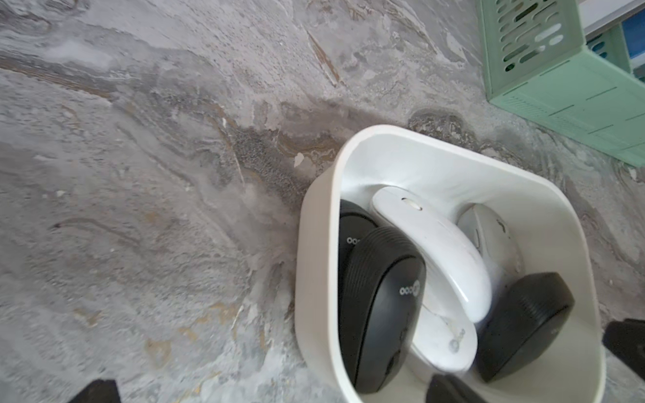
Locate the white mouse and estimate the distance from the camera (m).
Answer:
[446,257], 0.232 m

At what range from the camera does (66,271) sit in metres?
0.16

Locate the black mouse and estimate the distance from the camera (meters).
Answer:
(380, 303), 0.186 meters

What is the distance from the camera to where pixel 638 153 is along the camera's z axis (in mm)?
506

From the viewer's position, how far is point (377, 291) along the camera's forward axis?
18.6 centimetres

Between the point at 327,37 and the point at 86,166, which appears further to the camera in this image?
the point at 327,37

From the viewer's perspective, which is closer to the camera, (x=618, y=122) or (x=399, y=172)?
(x=399, y=172)

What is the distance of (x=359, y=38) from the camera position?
1.012ft

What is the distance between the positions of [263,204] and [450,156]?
0.13 m

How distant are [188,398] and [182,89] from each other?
7.11 inches

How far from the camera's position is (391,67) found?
1.061 feet

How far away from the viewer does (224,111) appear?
0.23 metres

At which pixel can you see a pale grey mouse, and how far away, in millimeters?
(493, 232), 293 millimeters

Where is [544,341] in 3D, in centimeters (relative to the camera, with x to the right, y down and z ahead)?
(15.7, 9.5, 26.6)

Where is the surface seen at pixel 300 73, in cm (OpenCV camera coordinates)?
(-1.9, -9.7, 26.7)

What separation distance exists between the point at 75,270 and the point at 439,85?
0.35m

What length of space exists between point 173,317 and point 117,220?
0.06 metres

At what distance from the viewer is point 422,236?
0.771 feet

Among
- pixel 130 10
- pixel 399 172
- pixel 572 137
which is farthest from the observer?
pixel 572 137

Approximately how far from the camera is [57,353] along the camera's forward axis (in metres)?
0.15
